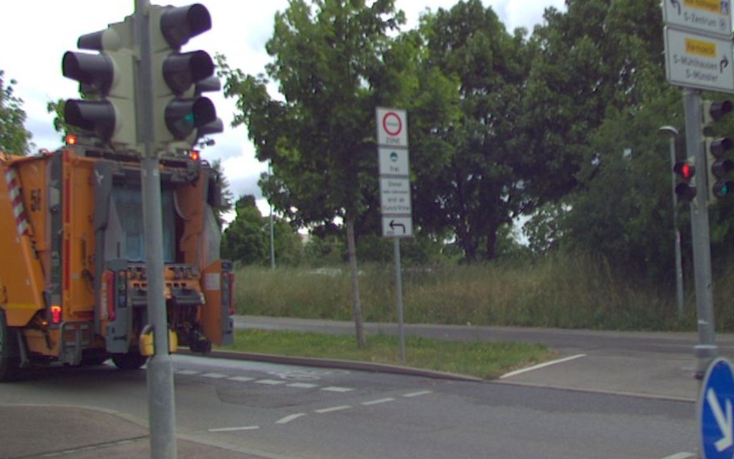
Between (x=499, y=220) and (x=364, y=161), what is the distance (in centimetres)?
1529

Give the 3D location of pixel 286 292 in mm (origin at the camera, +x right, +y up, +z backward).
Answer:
(-2392, -1866, -25117)

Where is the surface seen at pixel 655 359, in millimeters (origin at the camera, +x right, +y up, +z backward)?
(4287, -1875, -11862)

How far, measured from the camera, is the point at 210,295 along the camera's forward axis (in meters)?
12.0

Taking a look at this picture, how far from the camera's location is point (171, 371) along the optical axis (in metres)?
13.7

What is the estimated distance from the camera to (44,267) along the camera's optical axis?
1170 centimetres

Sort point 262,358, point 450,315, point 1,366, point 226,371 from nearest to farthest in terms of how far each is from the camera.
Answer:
point 1,366 < point 226,371 < point 262,358 < point 450,315

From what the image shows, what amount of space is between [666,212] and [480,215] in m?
10.5

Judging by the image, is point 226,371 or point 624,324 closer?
point 226,371

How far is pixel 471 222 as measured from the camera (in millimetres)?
26802

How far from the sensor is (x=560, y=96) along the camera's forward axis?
73.3 feet

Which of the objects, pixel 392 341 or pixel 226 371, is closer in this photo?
pixel 226 371

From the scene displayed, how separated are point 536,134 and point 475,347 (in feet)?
32.1

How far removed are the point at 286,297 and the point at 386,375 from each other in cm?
1317

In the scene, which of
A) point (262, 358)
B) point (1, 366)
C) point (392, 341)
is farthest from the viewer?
point (392, 341)

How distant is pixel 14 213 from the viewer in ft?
39.6

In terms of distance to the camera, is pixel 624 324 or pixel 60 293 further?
pixel 624 324

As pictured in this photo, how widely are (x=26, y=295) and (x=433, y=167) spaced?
6709 mm

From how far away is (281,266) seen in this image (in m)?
29.3

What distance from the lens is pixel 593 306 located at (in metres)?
17.9

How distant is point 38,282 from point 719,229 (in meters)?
12.1

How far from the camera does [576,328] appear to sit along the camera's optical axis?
17289 millimetres

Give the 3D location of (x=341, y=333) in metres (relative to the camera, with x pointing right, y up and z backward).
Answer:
(-0.58, -2.37, -19.47)
